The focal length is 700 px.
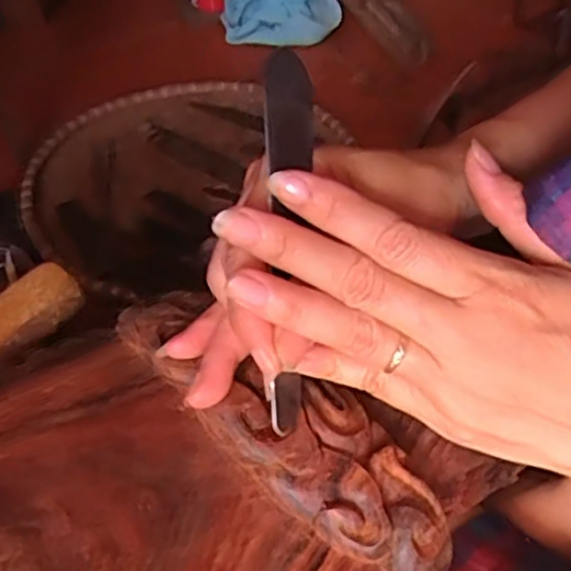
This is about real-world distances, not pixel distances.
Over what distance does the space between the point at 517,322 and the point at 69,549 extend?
6.44 inches

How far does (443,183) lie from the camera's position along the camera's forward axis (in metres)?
0.27

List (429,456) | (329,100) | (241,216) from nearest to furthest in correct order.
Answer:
(241,216) → (429,456) → (329,100)

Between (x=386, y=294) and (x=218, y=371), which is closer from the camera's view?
(x=386, y=294)

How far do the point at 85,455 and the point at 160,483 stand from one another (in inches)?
1.11

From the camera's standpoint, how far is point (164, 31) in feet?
3.21

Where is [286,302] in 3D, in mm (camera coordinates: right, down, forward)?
(0, 6, 226)

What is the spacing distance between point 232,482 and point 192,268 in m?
0.40

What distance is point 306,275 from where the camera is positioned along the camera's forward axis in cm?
23.1

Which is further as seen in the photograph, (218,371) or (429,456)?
(429,456)

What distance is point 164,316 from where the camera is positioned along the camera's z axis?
0.29 metres

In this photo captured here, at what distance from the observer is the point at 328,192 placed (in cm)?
22.7

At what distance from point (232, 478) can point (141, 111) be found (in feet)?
2.04

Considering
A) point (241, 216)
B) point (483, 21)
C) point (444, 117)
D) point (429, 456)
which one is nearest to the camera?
point (241, 216)

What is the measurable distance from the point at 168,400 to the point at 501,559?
206 mm

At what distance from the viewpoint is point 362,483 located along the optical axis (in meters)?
0.25

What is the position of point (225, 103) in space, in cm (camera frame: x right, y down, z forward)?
(-6.9, -21.2, 82.0)

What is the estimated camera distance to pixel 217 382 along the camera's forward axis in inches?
10.00

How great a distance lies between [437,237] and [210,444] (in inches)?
4.45

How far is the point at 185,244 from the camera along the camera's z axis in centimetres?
67.7

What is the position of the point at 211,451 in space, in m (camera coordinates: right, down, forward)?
(-0.028, 0.062, 0.259)

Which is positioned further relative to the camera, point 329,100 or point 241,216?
point 329,100

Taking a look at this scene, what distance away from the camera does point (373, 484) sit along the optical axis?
0.25 m
